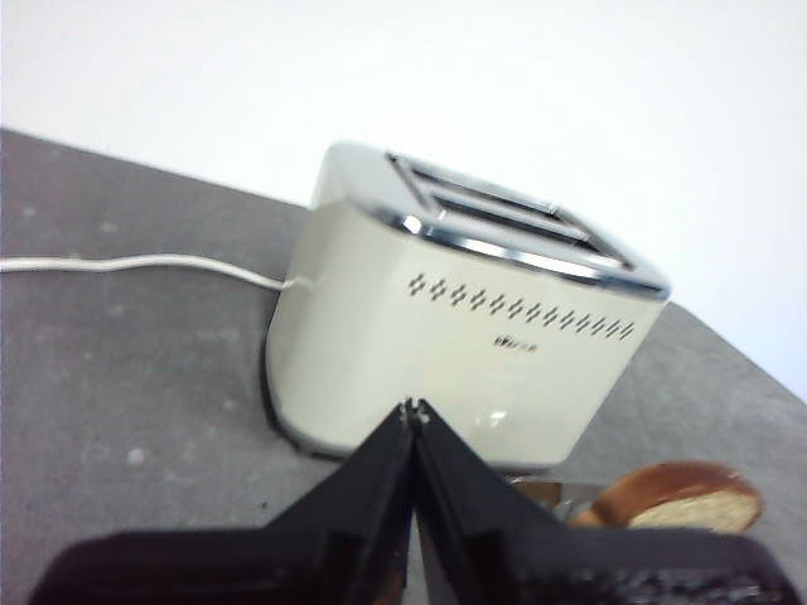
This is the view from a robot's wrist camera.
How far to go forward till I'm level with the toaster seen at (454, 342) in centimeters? Approx. 20.0cm
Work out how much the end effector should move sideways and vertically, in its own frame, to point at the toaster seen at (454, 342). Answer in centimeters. 2.5cm to the right and 7.1cm down
